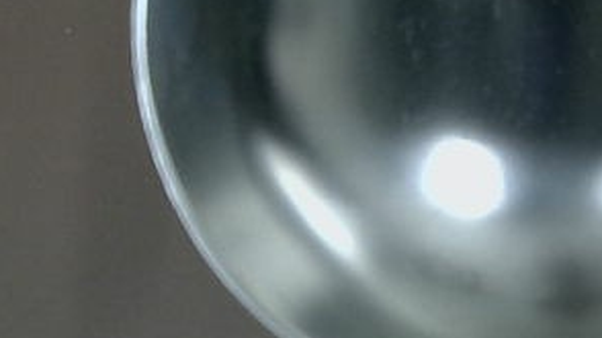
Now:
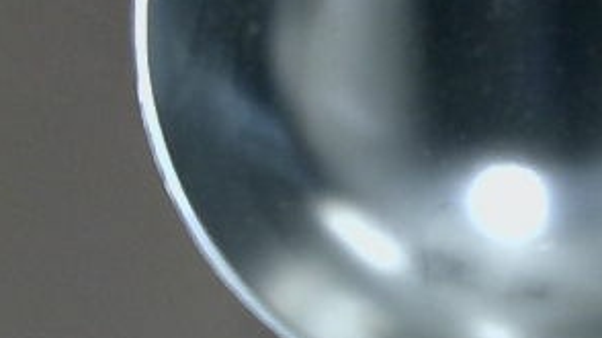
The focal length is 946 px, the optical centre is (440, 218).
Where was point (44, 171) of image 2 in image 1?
hidden
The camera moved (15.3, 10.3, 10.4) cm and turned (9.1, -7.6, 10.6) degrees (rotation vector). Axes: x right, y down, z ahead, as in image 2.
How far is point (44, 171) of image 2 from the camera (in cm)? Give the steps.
Match in image 1: hidden, so can't triangulate
Depth by eye ≈ 30.7 cm
